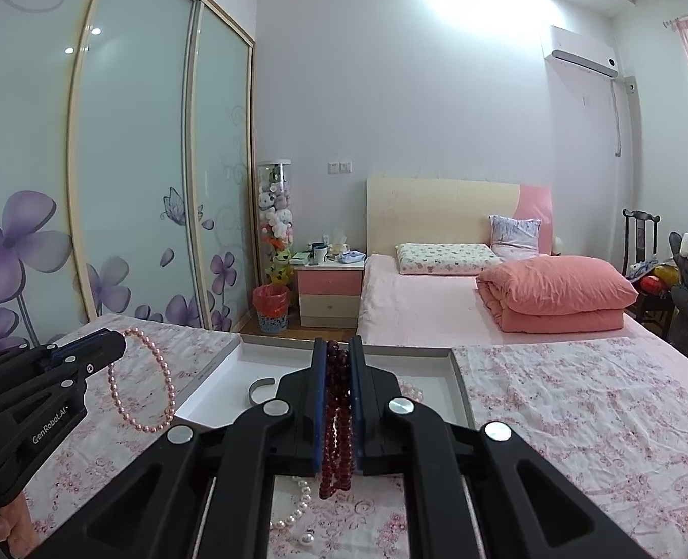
Estimate how far from the lens the surface at (139, 125) is. Report lengths in cm. A rough figure will do. Format: JSON
=> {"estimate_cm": 104}
I need to know: is the surface at (424, 255) over 100 cm from the camera? Format: JSON
=> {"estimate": true}
Depth estimate for the surface at (415, 133), please. Report lengths in cm. A rough figure will do. Format: JSON
=> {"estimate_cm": 210}
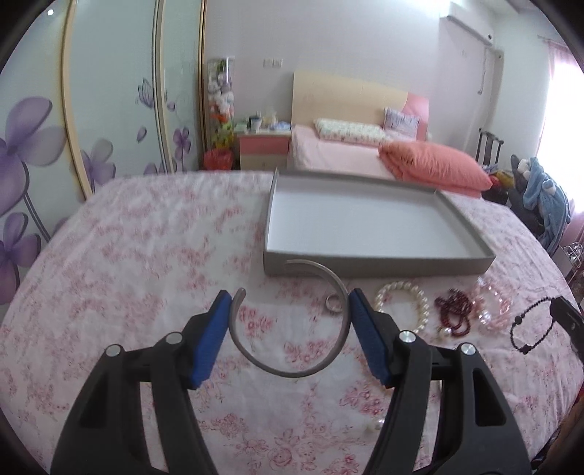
Estimate how far from the lens the surface at (453, 197) is. Report lengths in cm. A rough figure will do. Format: JSON
=> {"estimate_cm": 44}
I need to know: is the surface at (404, 206) over 16 cm from the camera? Format: JSON
=> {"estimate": true}
Depth estimate for the surface at (293, 114), please. Report lengths in cm. A rough figure will do. Format: JSON
=> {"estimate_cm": 191}
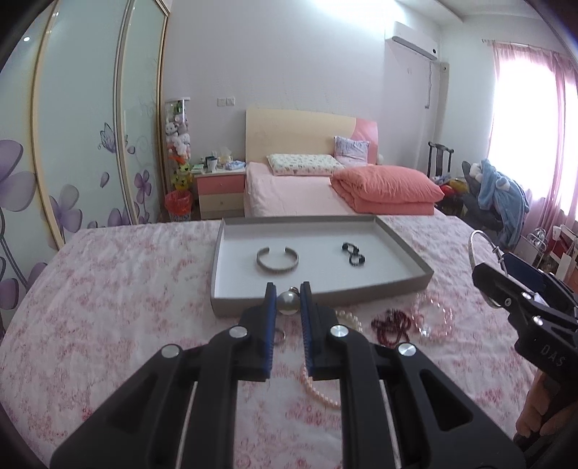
Estimate how far from the lens the surface at (270, 144) is. Report lengths in cm. A rough figure will do. Format: JSON
=> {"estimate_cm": 209}
I need to know: is the surface at (408, 314) over 40 cm from the camera? Format: JSON
=> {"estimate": false}
Depth estimate for the surface at (256, 334), please. Report lengths in cm. A rough figure will do. Format: JSON
=> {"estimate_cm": 7}
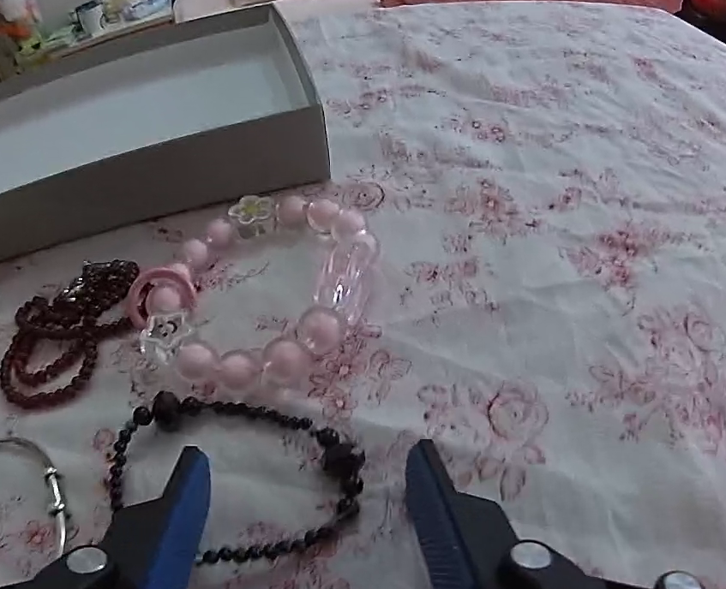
Estimate how far from the lens the surface at (256, 476) is. Report lengths in cm. A rough figure will do. Format: JSON
=> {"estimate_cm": 13}
I need to know: is the surface at (79, 114) over 50 cm from the camera? Format: JSON
=> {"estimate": false}
Depth estimate for the surface at (315, 61), please. Report lengths in cm. A rough figure will do. Format: JSON
=> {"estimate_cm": 33}
